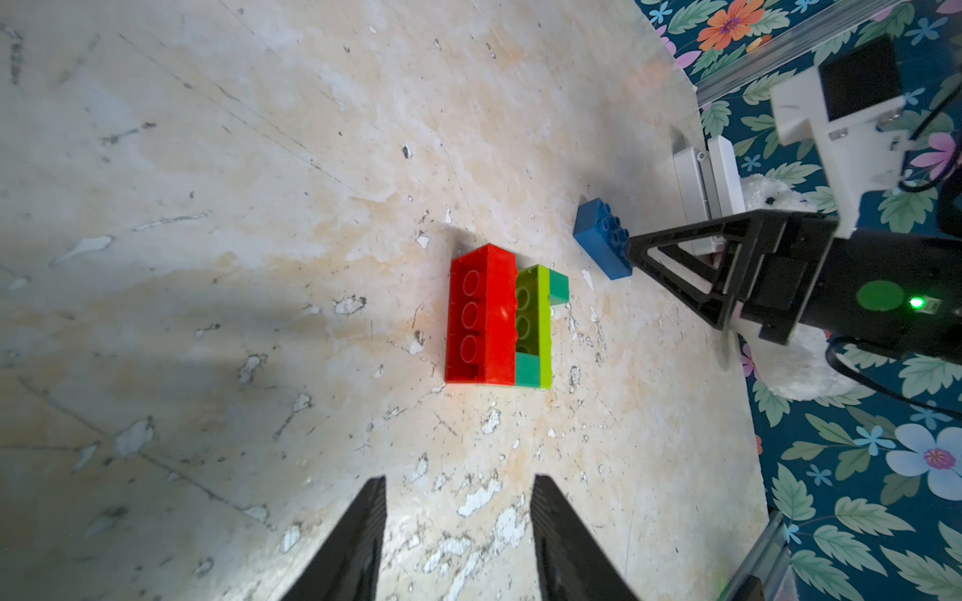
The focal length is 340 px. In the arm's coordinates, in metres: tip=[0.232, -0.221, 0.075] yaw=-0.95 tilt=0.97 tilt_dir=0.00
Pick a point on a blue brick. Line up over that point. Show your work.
Blue brick: at (599, 232)
Where the gripper would land: (367, 462)
Error right in the picture ≈ 0.171 m
Error up in the picture ≈ 0.143 m
Picture right, in the arm's axes = (cos(yaw), sin(yaw)) = (cos(-0.95), sin(-0.95)) = (0.582, -0.813)
Picture up, in the arm's axes = (-sin(yaw), cos(yaw)) = (0.813, 0.582)
Move = error right · picture right + error up · picture up = 0.171 · (0.582, -0.813) + 0.143 · (0.813, 0.582) = (0.216, -0.056) m
Goal = tip + move = (0.232, -0.221) + (0.216, -0.056) = (0.448, -0.277) m
Distance to move = √(0.216² + (-0.056)²) = 0.223 m
Lined up before moving (within 0.02 m)? 0.223 ≥ 0.02, so no
